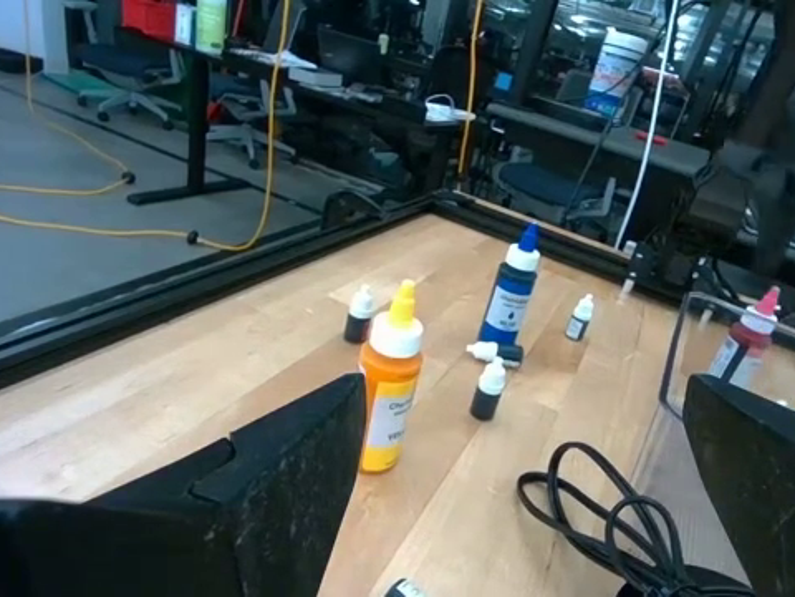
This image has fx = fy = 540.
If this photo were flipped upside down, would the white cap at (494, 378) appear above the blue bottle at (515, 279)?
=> yes
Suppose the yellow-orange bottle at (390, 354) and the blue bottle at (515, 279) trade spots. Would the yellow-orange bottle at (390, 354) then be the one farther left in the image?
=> no
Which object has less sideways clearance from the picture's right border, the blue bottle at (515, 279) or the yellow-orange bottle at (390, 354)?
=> the blue bottle
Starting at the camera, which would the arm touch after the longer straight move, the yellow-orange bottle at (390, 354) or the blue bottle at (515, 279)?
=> the blue bottle
